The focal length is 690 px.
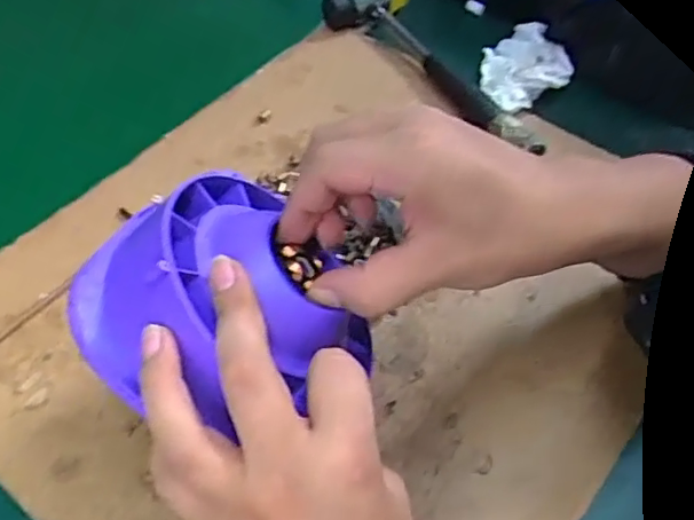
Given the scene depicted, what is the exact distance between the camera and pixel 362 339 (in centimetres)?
35.3

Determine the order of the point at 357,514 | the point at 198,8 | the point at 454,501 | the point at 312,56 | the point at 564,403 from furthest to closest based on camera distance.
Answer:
the point at 198,8 → the point at 312,56 → the point at 564,403 → the point at 454,501 → the point at 357,514

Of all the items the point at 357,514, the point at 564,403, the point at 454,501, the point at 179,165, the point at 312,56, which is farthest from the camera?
the point at 312,56

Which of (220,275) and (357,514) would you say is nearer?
(357,514)

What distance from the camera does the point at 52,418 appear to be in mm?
405

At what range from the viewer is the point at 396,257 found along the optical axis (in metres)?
0.295

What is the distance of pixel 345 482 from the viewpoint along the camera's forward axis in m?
0.254

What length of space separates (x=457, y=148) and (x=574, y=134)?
0.297 m

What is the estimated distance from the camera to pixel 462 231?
29.2 cm

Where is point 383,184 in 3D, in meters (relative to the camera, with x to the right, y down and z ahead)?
(0.015, -0.031, 0.284)

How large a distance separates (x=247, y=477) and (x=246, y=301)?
6.7cm

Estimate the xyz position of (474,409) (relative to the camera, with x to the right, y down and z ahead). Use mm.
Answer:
(76, 89, 411)

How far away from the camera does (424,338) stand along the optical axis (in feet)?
1.416

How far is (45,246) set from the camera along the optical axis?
478 mm

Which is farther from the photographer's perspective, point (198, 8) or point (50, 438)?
point (198, 8)

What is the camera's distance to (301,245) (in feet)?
1.047

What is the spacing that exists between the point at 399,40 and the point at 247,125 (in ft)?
0.592

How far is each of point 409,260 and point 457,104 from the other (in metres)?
0.294

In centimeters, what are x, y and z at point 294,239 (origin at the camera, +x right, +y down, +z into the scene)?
(-2.4, -0.9, 31.8)

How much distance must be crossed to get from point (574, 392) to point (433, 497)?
114mm

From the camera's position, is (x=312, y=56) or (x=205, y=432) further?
(x=312, y=56)

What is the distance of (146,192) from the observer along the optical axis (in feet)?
1.678

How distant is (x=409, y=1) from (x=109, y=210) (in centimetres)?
33.8
